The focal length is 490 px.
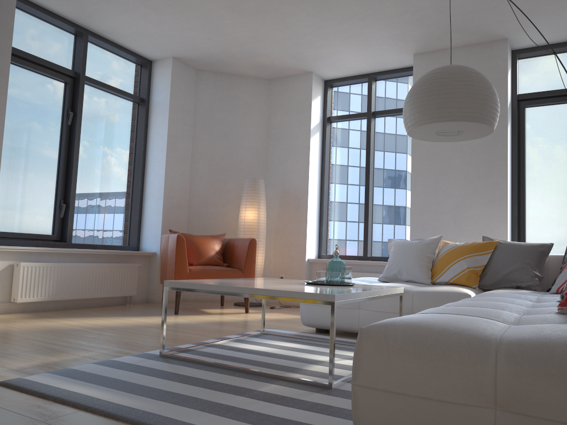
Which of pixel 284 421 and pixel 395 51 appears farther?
pixel 395 51

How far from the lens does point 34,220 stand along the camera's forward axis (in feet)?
16.3

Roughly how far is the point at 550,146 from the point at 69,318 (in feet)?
16.7

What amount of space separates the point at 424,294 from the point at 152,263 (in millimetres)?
3467

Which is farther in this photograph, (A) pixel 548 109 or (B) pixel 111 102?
(B) pixel 111 102

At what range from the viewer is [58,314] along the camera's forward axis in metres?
4.51

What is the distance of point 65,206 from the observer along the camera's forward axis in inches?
205

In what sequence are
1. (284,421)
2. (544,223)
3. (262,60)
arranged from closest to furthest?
(284,421) → (544,223) → (262,60)

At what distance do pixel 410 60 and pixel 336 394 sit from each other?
466cm

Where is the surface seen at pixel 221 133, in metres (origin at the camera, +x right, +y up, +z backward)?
(-0.82, 1.03, -6.43)

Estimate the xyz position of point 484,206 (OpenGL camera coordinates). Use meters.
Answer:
(2.10, 0.07, -5.12)

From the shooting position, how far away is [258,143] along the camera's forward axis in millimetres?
6552

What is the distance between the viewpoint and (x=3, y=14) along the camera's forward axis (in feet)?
13.9

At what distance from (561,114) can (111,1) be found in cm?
477

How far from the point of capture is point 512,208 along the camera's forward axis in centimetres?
530

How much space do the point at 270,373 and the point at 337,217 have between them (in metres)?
4.15

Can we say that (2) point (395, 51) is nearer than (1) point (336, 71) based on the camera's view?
Yes

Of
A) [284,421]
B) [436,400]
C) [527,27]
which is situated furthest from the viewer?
[527,27]

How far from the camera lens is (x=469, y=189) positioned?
521 cm

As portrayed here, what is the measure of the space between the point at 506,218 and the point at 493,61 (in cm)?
168

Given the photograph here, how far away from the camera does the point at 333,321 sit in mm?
2302

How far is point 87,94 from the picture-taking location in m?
5.52

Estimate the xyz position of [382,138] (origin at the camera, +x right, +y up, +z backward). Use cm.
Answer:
(127, 94, -625)
